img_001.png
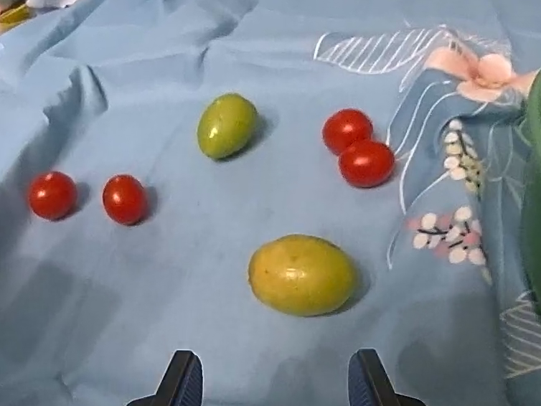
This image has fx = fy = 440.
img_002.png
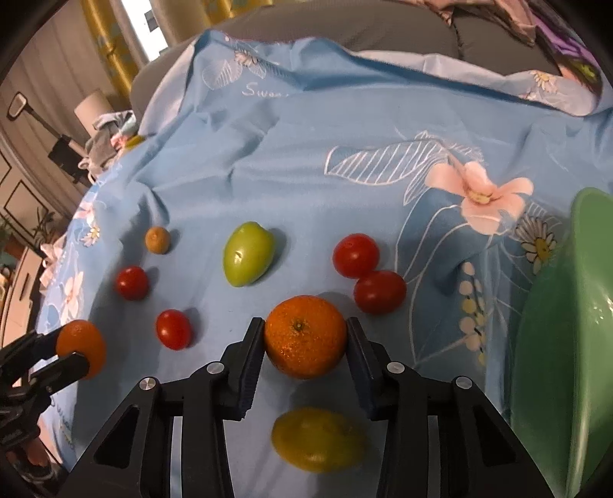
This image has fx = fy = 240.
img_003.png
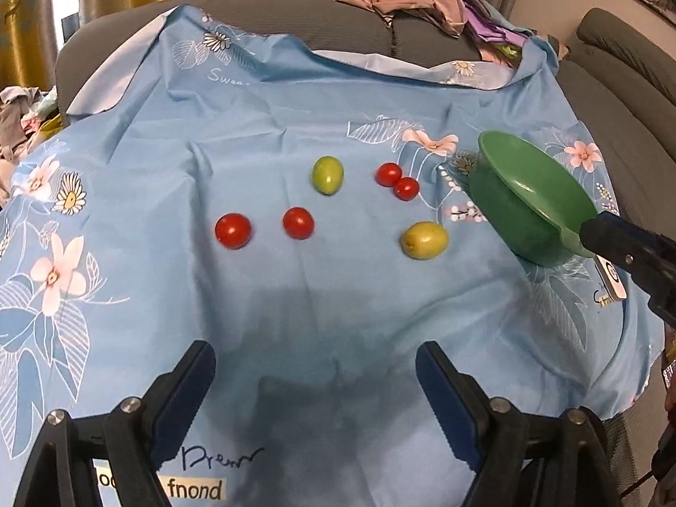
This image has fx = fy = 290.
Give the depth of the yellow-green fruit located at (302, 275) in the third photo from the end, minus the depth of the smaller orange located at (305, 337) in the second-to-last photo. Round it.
8 cm
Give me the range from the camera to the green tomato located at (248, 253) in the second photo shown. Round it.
15 cm
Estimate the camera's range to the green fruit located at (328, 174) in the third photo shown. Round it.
29 cm
